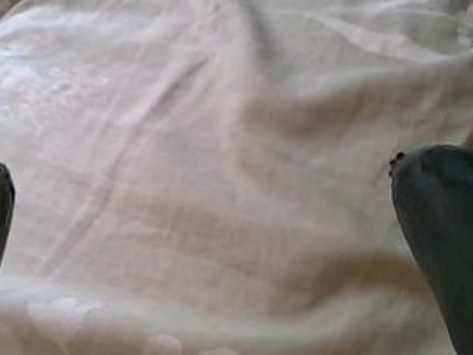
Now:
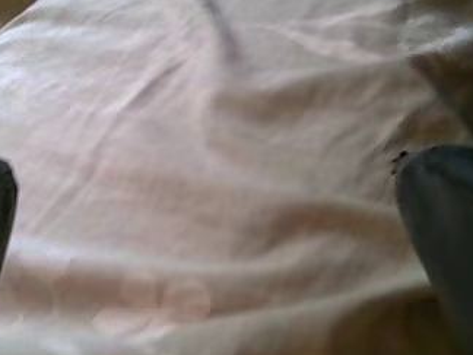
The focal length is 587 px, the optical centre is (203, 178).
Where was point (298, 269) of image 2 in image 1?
[348, 335]
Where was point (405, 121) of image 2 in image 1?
[469, 140]
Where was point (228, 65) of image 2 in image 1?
[260, 63]
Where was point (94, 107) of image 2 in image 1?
[110, 114]
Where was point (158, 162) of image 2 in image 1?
[183, 188]
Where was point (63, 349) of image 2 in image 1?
out of view
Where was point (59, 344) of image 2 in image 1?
out of view
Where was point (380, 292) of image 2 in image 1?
out of view
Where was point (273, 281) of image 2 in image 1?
[320, 350]
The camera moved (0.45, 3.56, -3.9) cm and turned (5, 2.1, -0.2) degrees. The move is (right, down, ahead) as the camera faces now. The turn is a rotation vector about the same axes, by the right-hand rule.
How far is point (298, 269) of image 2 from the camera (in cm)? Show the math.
Match in image 1: (348, 335)
Lens distortion: small
Corrected for the turn = (348, 335) rotated by (-5, -2.1, 0.2) degrees = (328, 390)
Parallax in y = 390 - 269 = 121 px
Pixels from centre = 390 - 178 = 212 px
Depth = (focal length * move down - pixels from centre * move ahead) / parallax = (587 * 3.56 - 212 * (-3.9)) / 121 = (2089.72 - (-826.8)) / 121 = 2916.52 / 121 = 24.1 cm
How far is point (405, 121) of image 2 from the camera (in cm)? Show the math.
Match in image 1: (469, 140)
Lens distortion: small
Corrected for the turn = (469, 140) rotated by (-5, -2.1, 0.2) degrees = (443, 192)
Parallax in y = 192 - 121 = 71 px
Pixels from centre = 192 - 178 = 14 px
Depth = (focal length * move down - pixels from centre * move ahead) / parallax = (587 * 3.56 - 14 * (-3.9)) / 71 = (2089.72 - (-54.6)) / 71 = 2144.32 / 71 = 30.2 cm
